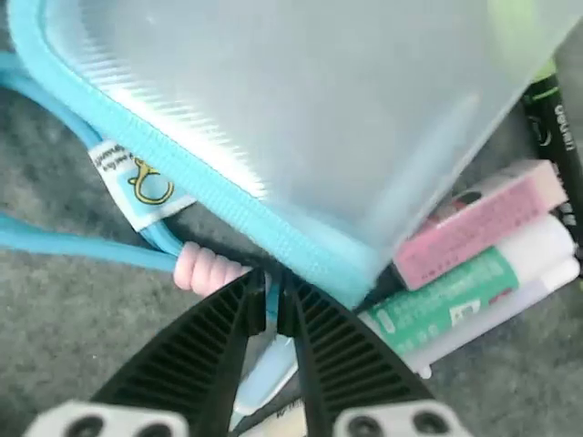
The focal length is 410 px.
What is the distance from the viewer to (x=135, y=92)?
0.474ft

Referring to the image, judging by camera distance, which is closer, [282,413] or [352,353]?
[352,353]

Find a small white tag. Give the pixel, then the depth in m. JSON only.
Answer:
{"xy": [138, 177], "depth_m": 0.154}

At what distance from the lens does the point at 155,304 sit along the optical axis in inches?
6.42

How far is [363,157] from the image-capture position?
0.497 feet

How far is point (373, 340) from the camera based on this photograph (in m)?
0.10

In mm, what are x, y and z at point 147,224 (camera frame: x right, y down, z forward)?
(-58, 2, 156)

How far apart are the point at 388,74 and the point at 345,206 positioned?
5.0cm

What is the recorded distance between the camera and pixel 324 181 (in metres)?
0.15

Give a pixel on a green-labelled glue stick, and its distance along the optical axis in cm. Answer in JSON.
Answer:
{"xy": [455, 291], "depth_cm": 15.5}

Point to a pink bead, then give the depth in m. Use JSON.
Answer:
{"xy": [205, 269], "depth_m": 0.156}

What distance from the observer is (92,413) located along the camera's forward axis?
7.2cm

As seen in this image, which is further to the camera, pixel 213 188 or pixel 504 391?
pixel 504 391

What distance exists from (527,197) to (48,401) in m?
0.21

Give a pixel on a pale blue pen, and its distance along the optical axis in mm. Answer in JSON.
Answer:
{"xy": [265, 377], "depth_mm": 158}

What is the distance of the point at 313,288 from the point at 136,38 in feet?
0.35

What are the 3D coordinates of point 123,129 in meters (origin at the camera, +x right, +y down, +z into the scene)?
(-0.058, -0.029, 0.134)

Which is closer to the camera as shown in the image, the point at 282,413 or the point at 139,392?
the point at 139,392

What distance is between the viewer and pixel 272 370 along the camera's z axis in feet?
0.52

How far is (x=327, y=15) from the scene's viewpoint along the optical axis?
144mm

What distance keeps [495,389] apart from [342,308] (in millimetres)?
104

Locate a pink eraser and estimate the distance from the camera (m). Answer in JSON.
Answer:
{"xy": [478, 223], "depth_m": 0.150}
